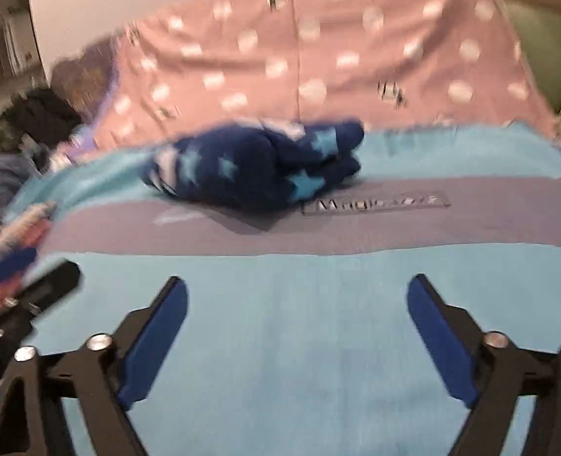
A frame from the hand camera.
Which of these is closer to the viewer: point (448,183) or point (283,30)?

That's point (448,183).

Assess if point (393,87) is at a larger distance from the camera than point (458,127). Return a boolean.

true

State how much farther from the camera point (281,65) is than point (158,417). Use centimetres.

Approximately 61.2 cm.

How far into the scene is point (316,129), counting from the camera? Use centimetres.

That's 36.4 cm.

